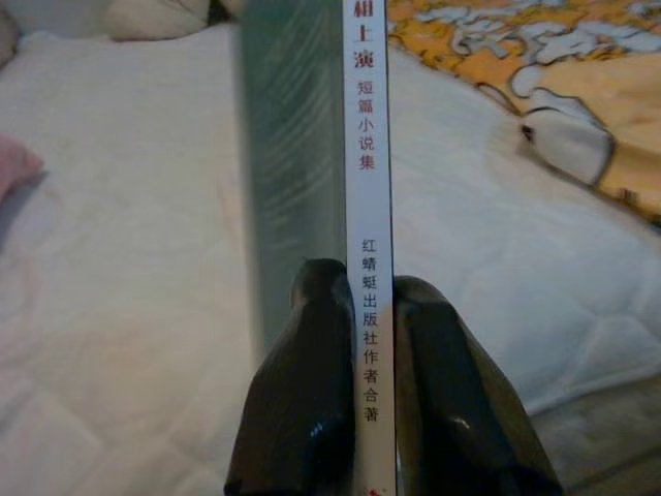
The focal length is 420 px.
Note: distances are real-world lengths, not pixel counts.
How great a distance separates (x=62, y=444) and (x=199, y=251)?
17.3 cm

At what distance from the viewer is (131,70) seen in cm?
80.1

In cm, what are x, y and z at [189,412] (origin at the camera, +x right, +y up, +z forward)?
(-9.6, -11.0, 27.9)

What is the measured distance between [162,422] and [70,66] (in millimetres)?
830

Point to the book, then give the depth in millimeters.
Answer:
(367, 206), 84 millimeters

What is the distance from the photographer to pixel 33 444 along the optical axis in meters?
0.26

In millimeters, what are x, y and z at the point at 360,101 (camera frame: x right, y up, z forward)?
(5, 29, 83)

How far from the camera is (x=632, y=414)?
37.8 centimetres

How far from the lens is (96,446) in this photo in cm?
26.5

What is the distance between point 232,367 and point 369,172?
9.83 inches

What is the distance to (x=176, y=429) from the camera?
27.4 centimetres

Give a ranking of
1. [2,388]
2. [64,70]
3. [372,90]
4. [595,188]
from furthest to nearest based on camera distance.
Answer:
[64,70]
[595,188]
[2,388]
[372,90]

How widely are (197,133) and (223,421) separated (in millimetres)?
406

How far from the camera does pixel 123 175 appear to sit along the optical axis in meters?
0.48

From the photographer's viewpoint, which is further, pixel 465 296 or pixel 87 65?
pixel 87 65

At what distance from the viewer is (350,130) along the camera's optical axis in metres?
0.08

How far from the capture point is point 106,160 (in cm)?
51.1

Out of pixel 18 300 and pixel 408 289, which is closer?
pixel 408 289
